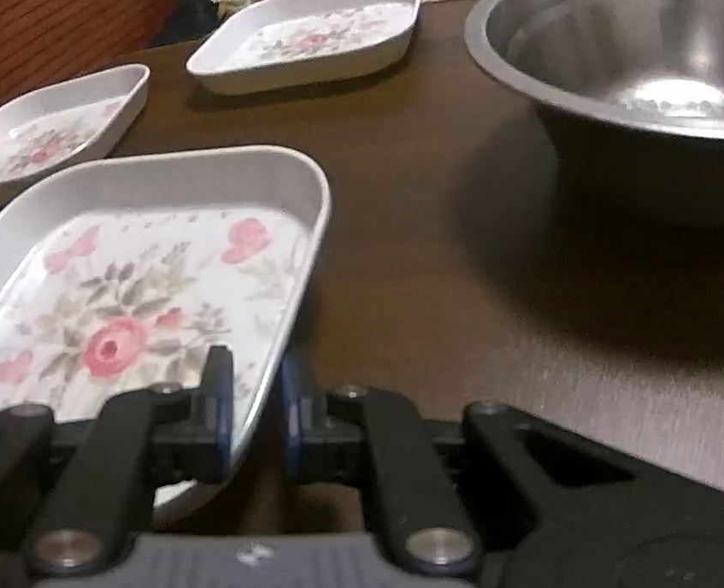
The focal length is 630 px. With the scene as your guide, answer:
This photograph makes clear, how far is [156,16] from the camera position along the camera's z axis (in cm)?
121.0

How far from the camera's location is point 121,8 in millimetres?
1102

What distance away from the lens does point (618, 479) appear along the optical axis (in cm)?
7.4

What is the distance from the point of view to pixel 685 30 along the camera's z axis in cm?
24.7

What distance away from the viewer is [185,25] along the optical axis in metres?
1.188

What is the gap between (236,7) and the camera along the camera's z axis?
123.4cm

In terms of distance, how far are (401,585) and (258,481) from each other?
93 mm

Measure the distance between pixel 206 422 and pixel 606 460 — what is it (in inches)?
2.37

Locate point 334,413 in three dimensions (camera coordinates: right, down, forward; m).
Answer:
(-0.004, 0.020, 0.101)

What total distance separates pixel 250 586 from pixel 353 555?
0.011 metres

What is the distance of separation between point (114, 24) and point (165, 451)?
1226 mm

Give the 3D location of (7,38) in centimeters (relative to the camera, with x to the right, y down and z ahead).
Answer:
(-57.0, -41.0, 83.7)

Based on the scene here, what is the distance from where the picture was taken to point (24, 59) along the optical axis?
2.893 ft

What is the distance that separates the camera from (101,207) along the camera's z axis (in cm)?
21.4

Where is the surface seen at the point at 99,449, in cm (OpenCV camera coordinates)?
(-3.3, 2.1, 7.5)

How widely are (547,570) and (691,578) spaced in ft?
0.051

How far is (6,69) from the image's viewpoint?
33.36 inches
